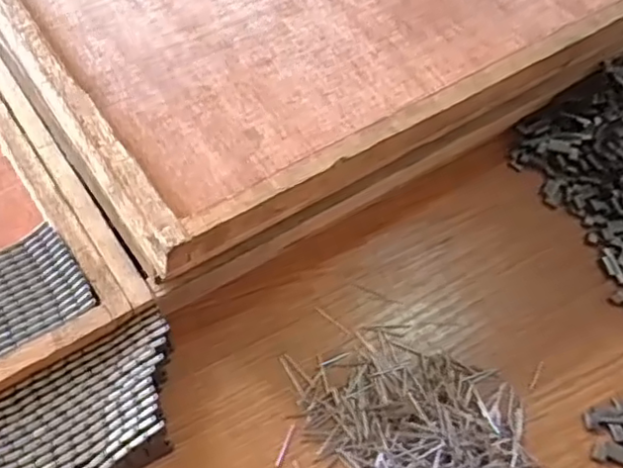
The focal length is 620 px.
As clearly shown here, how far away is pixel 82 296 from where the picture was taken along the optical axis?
10.94 inches

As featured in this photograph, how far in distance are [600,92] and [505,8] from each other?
8.7 cm

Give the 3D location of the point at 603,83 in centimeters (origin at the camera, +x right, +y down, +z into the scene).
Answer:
(17.5, -9.5, 43.8)

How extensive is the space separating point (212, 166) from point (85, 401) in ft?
0.393

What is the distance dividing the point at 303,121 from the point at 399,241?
0.097 meters

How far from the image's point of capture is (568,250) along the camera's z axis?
0.397 metres

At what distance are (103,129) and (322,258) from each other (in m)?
0.147

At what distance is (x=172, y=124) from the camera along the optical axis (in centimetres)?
29.3

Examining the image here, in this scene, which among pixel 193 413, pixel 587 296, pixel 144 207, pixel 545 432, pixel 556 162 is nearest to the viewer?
pixel 144 207

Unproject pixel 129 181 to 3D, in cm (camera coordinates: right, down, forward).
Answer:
(-7.5, -2.2, 24.6)

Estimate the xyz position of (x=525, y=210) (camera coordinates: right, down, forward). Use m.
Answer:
(0.119, -0.015, 0.404)

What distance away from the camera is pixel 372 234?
1.206 ft

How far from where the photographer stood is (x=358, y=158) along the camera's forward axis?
0.932 ft

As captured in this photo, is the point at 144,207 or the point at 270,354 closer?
the point at 144,207

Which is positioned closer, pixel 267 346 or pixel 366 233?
pixel 267 346

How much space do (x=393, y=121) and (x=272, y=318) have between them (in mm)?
115

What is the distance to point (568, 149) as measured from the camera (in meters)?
0.424

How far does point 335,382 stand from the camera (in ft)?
1.040

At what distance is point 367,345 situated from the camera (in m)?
0.332

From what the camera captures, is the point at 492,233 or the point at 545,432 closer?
the point at 545,432

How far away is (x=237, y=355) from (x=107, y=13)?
19.7 centimetres

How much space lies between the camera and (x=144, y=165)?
276 mm

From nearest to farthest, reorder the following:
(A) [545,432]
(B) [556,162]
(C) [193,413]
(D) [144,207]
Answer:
(D) [144,207]
(C) [193,413]
(A) [545,432]
(B) [556,162]
